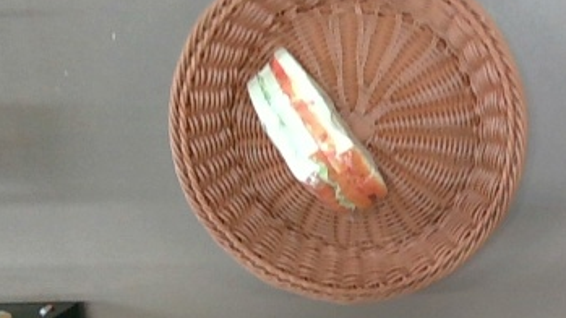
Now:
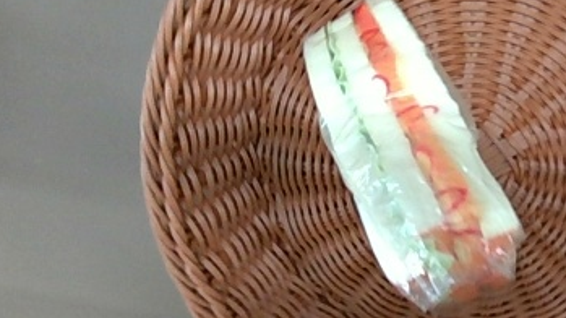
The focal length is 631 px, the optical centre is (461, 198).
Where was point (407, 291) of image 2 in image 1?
[315, 191]
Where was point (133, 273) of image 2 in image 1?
[180, 240]
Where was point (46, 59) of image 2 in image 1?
[108, 126]
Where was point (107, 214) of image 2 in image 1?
[158, 208]
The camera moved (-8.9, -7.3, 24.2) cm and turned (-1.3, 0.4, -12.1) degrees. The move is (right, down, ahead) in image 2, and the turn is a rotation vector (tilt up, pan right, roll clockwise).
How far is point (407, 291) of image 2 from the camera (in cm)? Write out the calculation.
Same point in image 1: (315, 191)
Lens distortion: small
With the camera's turn undone = (315, 191) rotated by (1.3, -0.4, 12.1) degrees = (316, 146)
Shift in y = 146 - 291 = -145 px
Pixels from centre = 146 - 198 = -52 px
Depth = (focal length * move down - pixels from centre * move ahead) / shift = (631 * (-7.3) - (-52) * 24.2) / (-145) = (-4606.3 - (-1258.4)) / (-145) = -3347.9 / (-145) = 23.1 cm
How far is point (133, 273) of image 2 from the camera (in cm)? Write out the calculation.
Same point in image 1: (180, 240)
Lens distortion: small
With the camera's turn undone = (180, 240) rotated by (1.3, -0.4, 12.1) degrees = (174, 165)
Shift in y = 165 - 273 = -108 px
Pixels from centre = 165 - 198 = -33 px
Depth = (focal length * move down - pixels from centre * move ahead) / shift = (631 * (-7.3) - (-33) * 24.2) / (-108) = (-4606.3 - (-798.6)) / (-108) = -3807.7 / (-108) = 35.3 cm
